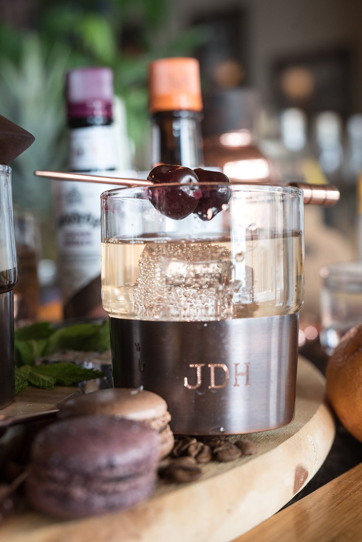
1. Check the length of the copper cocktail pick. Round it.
About 12 centimeters
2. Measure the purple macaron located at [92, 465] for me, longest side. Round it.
About 4 centimeters
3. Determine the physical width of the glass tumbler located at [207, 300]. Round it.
About 7 centimeters
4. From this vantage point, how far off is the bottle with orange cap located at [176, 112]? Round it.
About 43 centimeters
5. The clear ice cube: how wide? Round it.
About 3 centimeters
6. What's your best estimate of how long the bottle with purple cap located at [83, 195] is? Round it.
About 13 centimeters
